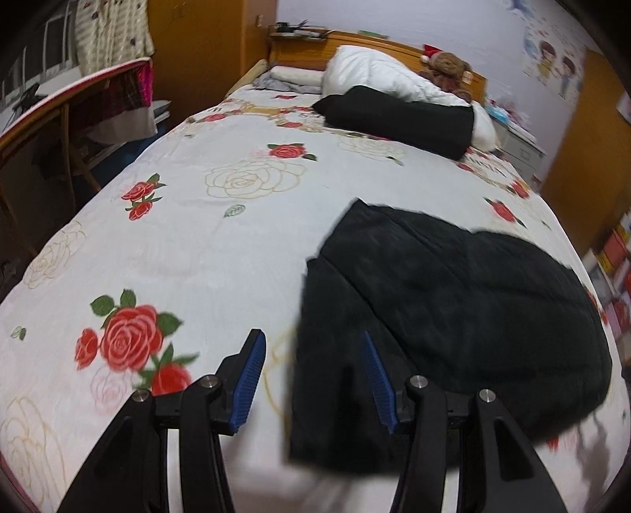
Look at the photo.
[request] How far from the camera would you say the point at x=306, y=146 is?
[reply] About 54 centimetres
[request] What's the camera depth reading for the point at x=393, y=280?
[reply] About 18 centimetres
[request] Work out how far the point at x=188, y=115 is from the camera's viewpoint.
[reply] About 105 centimetres
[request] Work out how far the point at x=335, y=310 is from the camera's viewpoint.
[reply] About 17 centimetres
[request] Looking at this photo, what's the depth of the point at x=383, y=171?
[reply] About 49 centimetres
